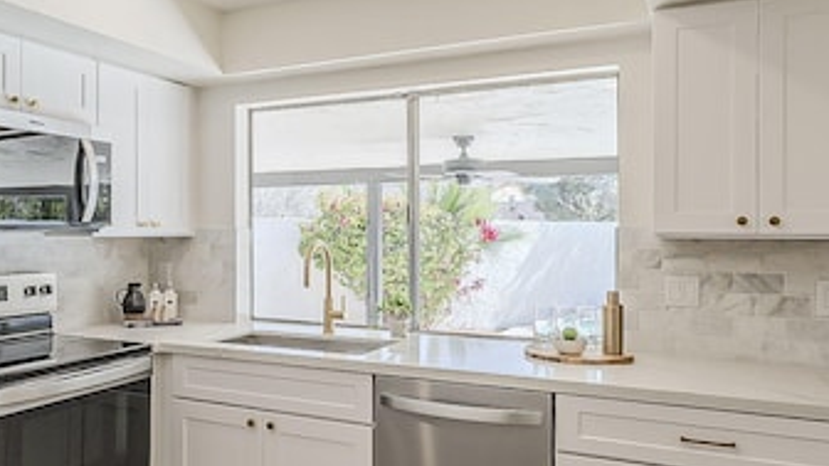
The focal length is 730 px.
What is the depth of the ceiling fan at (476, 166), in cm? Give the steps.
Opposite edges: (444, 170), (504, 170)
True size ≈ 27.0 cm
Apparent size = 504 - 444 = 60 px
Distance from the camera = focal length × true size / apparent size = 730 × 27.0 / 60 = 328.5 cm
